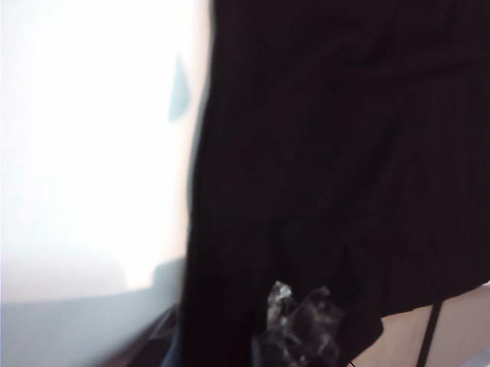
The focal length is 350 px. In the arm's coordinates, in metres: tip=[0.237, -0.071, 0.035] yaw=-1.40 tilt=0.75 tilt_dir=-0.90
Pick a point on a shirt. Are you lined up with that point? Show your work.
Shirt: at (330, 153)
Where the gripper would land if lowered straight down: (183, 295)
Gap right in the image ~ 0.072 m
Gap up in the image ~ 0.042 m
Image right, in the arm's axes = (cos(yaw), sin(yaw)) = (cos(-1.40), sin(-1.40)) = (0.170, -0.985)
Image up, in the arm's axes = (-sin(yaw), cos(yaw)) = (0.985, 0.170)
Move = gap right * image right + gap up * image up = 0.072 * (0.170, -0.985) + 0.042 * (0.985, 0.170) = (0.054, -0.064) m
New position = tip + move = (0.237, -0.071) + (0.054, -0.064) = (0.291, -0.135) m
Distance to move = sqrt(0.054**2 + (-0.064)**2) = 0.084 m
Lined up (within 0.02 m)? 0.084 >= 0.02, so no
